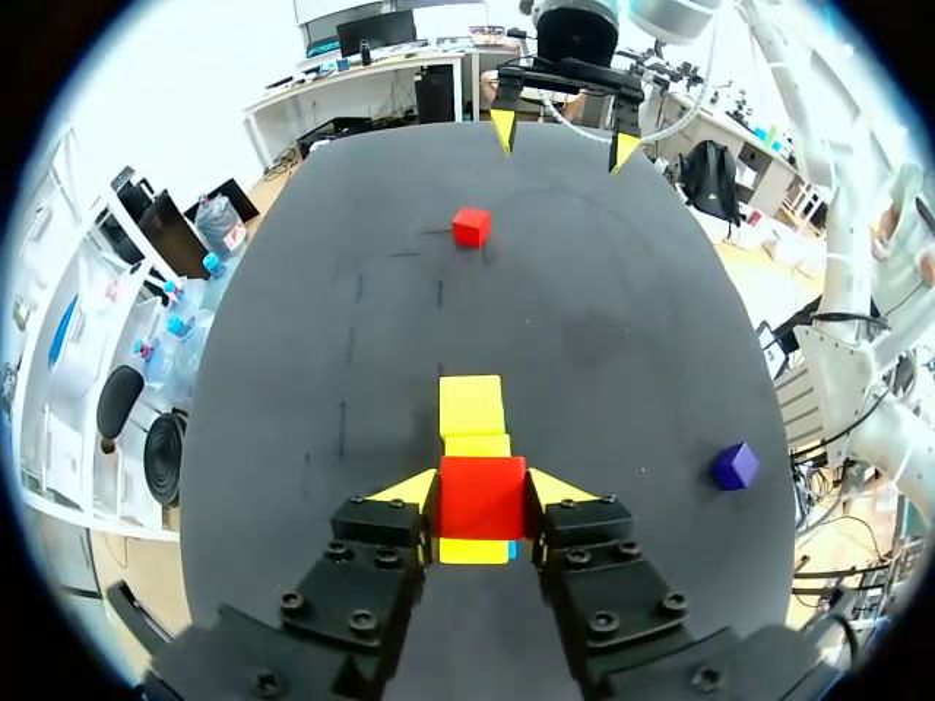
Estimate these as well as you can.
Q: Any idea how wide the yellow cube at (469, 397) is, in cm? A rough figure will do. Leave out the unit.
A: 3
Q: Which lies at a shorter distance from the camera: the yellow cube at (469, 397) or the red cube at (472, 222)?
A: yellow cube
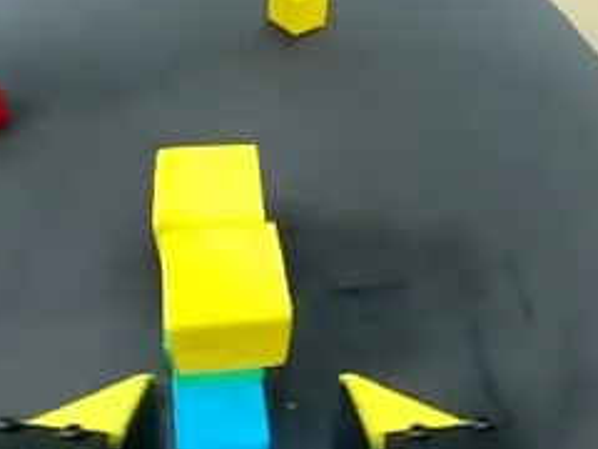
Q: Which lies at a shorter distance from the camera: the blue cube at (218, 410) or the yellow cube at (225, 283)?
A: yellow cube
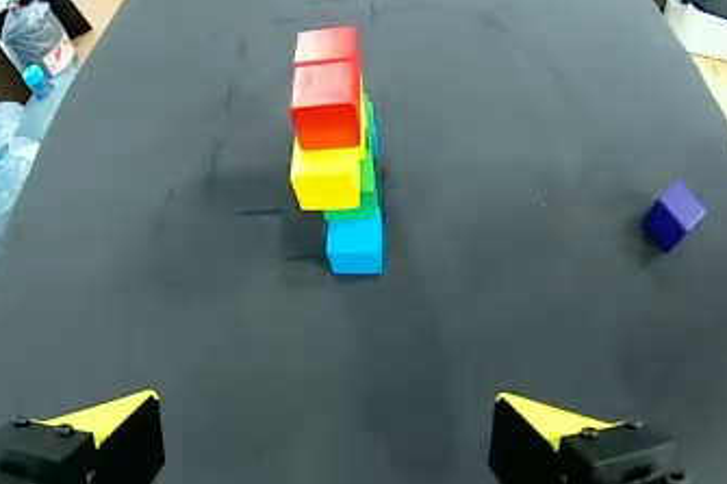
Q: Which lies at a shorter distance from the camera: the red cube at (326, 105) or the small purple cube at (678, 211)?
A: red cube
